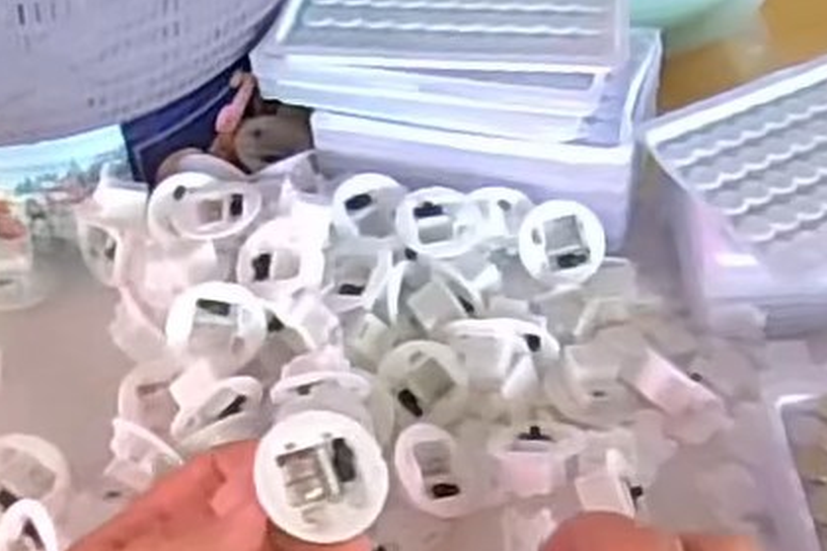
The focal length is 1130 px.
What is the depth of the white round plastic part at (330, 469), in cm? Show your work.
Edges: (253, 480), (390, 480)
Physical span ≈ 3.4 cm
Span in the image = 390 - 253 = 137 px
Distance = focal length * physical span / span in the image = 1130 * 3.4 / 137 = 28.0 cm
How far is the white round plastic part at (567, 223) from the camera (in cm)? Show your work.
Edges: (517, 243), (606, 243)
Physical span ≈ 3.5 cm
Span in the image = 606 - 517 = 89 px
Distance = focal length * physical span / span in the image = 1130 * 3.5 / 89 = 44.4 cm
